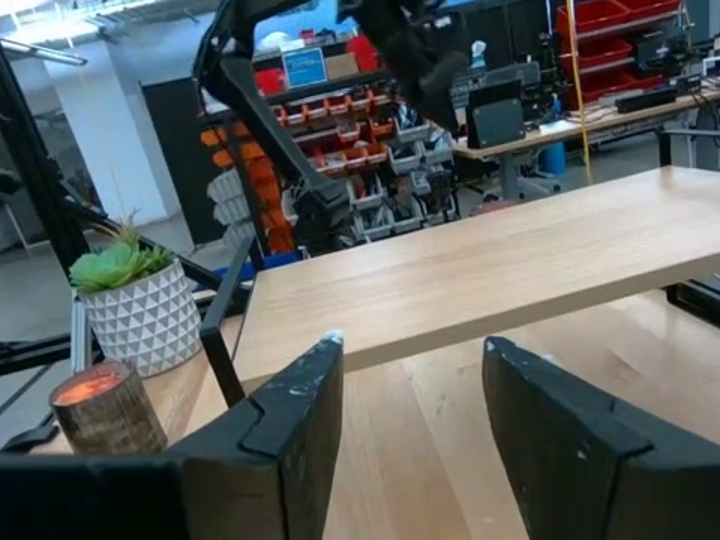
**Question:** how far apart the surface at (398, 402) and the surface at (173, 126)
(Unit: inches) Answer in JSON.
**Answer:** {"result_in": 153.4}

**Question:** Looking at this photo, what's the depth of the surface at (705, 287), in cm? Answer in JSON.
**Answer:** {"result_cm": 47.2}

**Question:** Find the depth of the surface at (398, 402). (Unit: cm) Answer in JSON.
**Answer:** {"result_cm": 45.8}

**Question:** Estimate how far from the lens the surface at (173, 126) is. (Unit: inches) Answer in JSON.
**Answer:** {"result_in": 150.4}

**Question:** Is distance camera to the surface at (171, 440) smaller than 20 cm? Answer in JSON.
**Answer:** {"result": false}

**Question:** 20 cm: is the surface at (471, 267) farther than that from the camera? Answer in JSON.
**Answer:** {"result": true}

